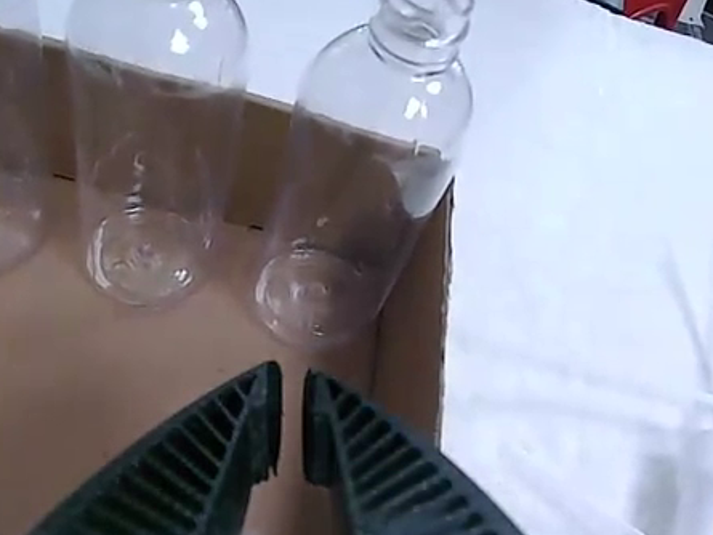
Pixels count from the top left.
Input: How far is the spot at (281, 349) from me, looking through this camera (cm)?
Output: Maybe 23.4cm.
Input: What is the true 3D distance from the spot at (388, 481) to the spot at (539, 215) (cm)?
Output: Looks like 23.9cm.
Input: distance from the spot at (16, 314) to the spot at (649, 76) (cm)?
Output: roughly 36.2cm
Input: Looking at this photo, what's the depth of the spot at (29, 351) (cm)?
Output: Roughly 20.9cm.
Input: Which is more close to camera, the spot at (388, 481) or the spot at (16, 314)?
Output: The spot at (388, 481) is the nearer one.
